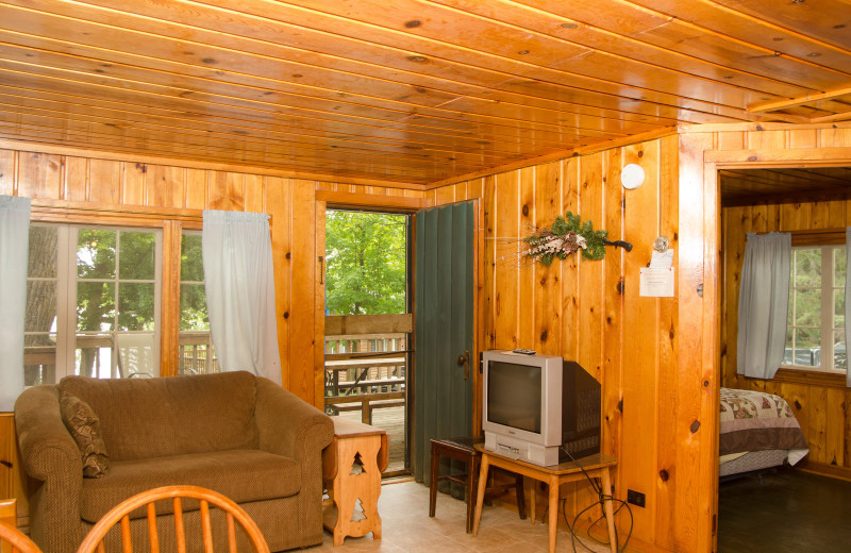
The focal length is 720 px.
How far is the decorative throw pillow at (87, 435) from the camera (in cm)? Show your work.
Edges: (67, 393), (98, 477)
Actual size ≈ 41.5 cm
Size in the image = sqrt((98 - 67)^2 + (477 - 393)^2) = 90 px
Distance from the camera = focal length * actual size / size in the image = 720 * 41.5 / 90 = 332.0 cm
